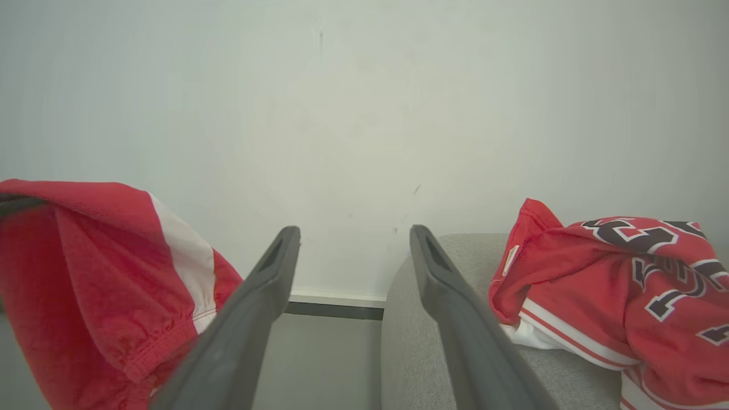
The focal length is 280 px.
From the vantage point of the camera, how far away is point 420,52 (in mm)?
414

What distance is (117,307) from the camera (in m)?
0.21

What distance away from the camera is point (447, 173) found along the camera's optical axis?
1.630 feet

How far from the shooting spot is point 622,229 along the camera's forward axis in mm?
193

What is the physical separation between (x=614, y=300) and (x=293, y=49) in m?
0.49

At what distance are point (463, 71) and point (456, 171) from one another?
0.16m

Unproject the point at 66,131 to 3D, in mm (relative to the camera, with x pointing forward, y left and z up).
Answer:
(489, 562, 181)

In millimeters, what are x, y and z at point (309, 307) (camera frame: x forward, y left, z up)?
(649, 129, -190)

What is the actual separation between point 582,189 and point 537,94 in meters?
0.20

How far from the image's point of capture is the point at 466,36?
0.40 m

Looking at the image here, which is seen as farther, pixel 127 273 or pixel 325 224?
pixel 325 224

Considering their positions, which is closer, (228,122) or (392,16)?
(392,16)

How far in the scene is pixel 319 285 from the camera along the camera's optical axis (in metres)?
0.62

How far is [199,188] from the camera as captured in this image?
530 mm

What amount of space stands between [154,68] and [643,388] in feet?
2.28

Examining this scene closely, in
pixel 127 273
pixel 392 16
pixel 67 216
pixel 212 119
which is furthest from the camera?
pixel 212 119

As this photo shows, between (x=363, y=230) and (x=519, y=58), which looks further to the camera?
(x=363, y=230)

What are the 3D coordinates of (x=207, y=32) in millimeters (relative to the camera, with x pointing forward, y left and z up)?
(413, 243, 302)

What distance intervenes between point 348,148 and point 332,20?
19.0cm

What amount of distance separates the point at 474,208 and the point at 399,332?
300mm

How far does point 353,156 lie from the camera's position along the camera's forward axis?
1.609ft

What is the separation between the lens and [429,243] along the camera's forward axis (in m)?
0.10

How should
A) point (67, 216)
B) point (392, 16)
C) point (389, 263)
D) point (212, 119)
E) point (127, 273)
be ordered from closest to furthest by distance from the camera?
point (67, 216)
point (127, 273)
point (392, 16)
point (212, 119)
point (389, 263)
